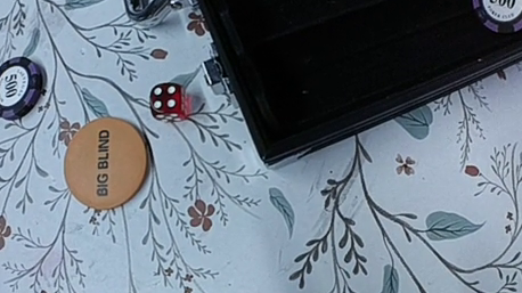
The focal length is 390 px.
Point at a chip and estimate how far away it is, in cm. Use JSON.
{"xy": [17, 81], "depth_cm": 20.9}
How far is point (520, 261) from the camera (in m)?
0.158
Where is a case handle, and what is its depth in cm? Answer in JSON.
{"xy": [147, 13], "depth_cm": 19.8}
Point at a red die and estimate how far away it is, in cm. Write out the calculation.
Location: (166, 95)
Edge pixels: (169, 83), (169, 120)
Apparent size = 120 - 83 = 37 px
Actual size: about 1.8 cm
Depth = focal length * actual size / apparent size = 390 * 1.8 / 37 = 19.0 cm
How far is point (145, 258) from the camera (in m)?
0.181
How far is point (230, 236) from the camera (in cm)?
18.0
